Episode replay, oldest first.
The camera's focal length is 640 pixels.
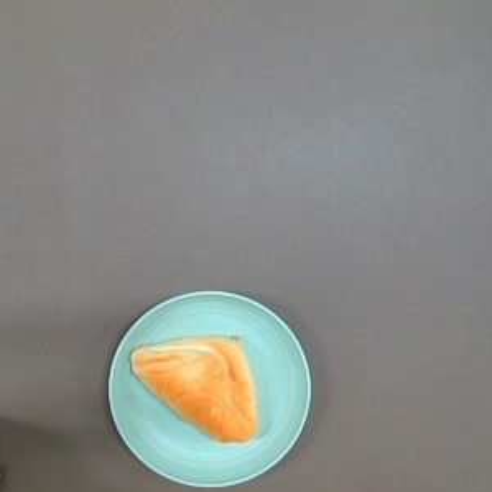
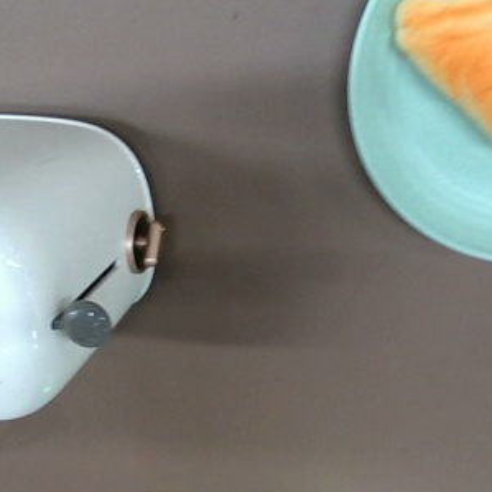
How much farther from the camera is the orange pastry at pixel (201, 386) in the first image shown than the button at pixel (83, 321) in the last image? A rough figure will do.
31 centimeters.
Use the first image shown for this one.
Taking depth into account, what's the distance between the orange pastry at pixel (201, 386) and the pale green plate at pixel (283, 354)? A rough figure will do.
Roughly 9 centimeters.
